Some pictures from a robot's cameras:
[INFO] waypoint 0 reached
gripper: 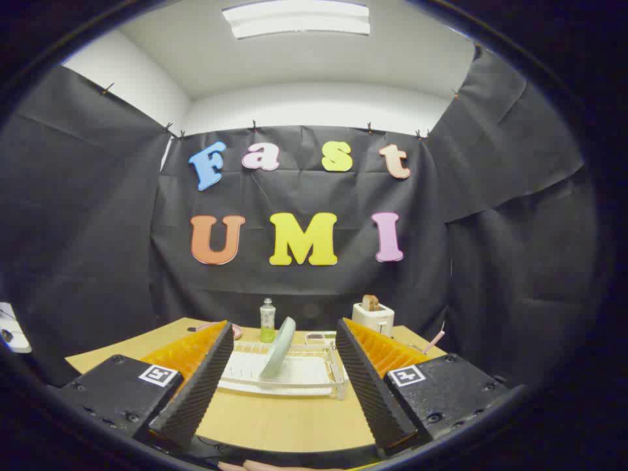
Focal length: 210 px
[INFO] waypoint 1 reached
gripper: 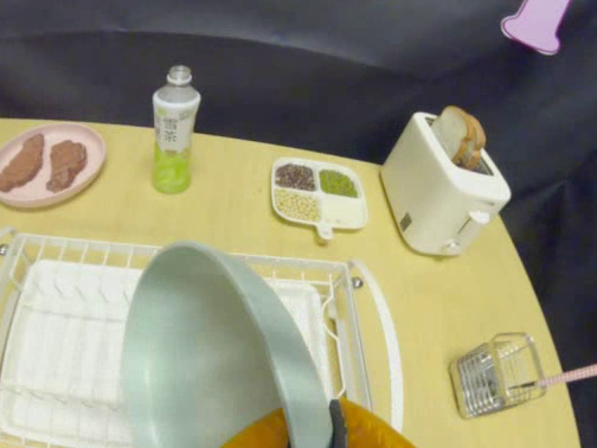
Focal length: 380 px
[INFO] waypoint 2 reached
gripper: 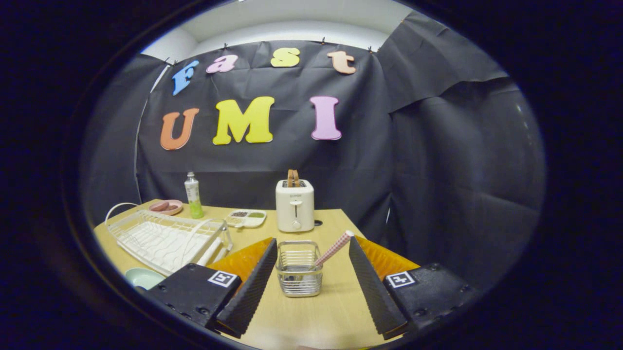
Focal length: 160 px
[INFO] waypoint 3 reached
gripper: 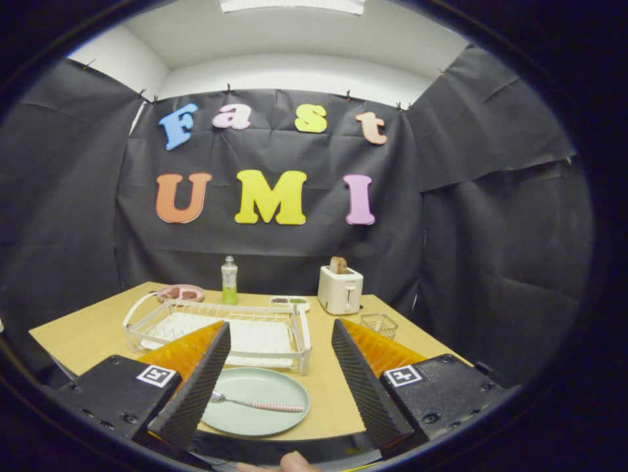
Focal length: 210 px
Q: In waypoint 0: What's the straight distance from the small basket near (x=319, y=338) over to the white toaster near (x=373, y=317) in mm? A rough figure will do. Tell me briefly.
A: That's roughly 247 millimetres.
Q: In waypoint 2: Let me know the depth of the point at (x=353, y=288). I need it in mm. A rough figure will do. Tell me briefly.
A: 223 millimetres, roughly.
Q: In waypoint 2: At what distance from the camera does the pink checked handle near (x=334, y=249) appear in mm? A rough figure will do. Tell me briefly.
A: About 173 millimetres from the camera.
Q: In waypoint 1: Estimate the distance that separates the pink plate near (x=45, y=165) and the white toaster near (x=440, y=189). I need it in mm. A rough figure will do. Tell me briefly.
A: Approximately 627 millimetres.
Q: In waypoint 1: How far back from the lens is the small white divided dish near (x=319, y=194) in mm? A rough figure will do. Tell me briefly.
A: Looks like 631 millimetres.
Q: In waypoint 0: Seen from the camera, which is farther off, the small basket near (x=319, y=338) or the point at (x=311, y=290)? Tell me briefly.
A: I think the point at (x=311, y=290).
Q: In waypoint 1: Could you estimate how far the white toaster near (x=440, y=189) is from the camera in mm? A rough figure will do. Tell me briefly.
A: Maybe 525 millimetres.
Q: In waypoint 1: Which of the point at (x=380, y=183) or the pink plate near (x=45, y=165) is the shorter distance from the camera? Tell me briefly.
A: The pink plate near (x=45, y=165) is nearer.
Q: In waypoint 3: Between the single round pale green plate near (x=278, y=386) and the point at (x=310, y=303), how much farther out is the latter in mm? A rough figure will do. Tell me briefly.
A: 548 millimetres farther.
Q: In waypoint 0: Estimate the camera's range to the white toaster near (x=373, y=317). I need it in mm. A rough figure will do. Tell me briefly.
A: Around 700 millimetres.
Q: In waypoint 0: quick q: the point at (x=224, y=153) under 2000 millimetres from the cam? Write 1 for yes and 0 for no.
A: 1
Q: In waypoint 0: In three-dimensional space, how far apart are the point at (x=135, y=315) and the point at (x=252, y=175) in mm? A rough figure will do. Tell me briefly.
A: Roughly 1108 millimetres.
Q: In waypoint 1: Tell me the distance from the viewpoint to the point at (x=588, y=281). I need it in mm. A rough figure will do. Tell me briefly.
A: 787 millimetres or so.
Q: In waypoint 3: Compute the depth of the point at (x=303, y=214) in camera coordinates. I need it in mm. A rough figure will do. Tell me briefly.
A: That's 1050 millimetres.
